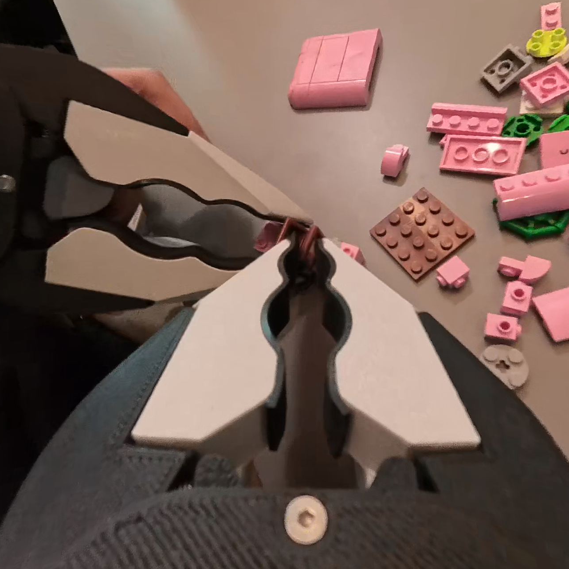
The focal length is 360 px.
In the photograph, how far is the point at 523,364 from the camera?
123 millimetres

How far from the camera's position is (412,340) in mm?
84

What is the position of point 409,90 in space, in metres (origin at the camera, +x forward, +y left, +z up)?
(0.180, -0.066, 0.102)

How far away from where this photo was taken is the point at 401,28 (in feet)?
0.639

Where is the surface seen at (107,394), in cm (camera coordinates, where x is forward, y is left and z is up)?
(7.5, 3.5, -2.2)

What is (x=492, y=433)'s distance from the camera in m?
0.064

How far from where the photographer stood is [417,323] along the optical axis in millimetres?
89

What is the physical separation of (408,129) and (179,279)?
13.2cm

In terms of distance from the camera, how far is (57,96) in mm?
128

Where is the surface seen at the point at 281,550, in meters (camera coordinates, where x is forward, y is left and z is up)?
(0.048, 0.000, -0.035)

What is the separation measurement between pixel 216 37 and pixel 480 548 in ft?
1.015

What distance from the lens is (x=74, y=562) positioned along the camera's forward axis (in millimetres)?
49

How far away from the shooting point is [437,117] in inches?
6.31

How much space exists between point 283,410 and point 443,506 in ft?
0.115

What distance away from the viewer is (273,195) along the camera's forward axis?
0.502 feet
